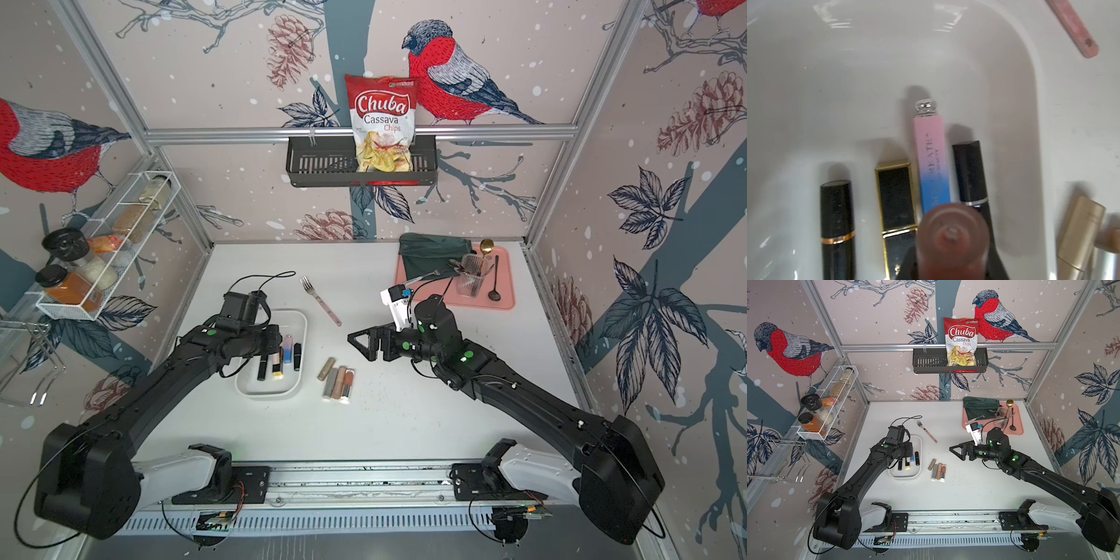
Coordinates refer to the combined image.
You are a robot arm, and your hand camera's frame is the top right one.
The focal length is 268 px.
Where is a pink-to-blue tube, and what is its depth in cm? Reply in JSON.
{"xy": [932, 161], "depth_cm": 17.4}
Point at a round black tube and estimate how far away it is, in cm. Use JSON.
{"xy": [838, 255], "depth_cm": 16.1}
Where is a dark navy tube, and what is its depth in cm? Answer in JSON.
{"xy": [970, 173], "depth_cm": 18.1}
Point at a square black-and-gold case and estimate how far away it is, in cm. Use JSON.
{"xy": [894, 198], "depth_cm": 16.5}
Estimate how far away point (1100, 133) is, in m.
0.227
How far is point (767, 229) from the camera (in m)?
0.151
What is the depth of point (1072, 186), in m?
0.218
